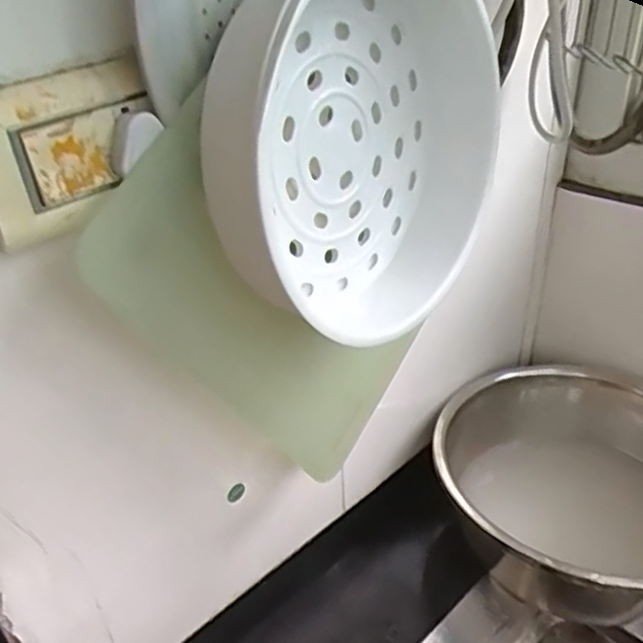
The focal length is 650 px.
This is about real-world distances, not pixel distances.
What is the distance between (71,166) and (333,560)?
474mm

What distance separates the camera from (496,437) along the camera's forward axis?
69.9cm

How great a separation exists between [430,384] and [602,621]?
0.25 m

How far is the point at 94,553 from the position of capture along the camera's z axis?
1.506 ft

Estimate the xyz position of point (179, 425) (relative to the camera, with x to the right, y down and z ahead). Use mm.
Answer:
(-102, 75, 463)

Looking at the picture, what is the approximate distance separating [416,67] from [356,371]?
0.22 metres

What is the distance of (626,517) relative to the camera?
64.7 cm

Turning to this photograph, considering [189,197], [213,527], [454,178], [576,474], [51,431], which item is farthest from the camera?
[576,474]

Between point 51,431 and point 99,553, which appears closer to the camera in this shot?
point 51,431

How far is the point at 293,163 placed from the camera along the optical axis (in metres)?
0.37

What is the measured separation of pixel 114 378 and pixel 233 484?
6.10 inches

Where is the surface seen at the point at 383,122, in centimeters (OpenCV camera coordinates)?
(4.0, -12.9, 42.3)

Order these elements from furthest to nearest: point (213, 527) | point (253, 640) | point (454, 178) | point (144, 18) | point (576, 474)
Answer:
point (576, 474)
point (253, 640)
point (213, 527)
point (454, 178)
point (144, 18)

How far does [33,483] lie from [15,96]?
232 millimetres

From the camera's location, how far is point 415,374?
2.108 ft

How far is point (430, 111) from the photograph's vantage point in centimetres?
45.1

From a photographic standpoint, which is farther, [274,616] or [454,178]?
[274,616]

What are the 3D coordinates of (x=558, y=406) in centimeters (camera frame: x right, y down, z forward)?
(23.5, 8.4, 66.3)

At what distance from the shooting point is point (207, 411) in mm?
473

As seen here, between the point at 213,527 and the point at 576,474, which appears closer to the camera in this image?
the point at 213,527

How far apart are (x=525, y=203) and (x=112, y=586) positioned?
19.83 inches

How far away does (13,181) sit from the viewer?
0.943 feet

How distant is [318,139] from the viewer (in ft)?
1.25
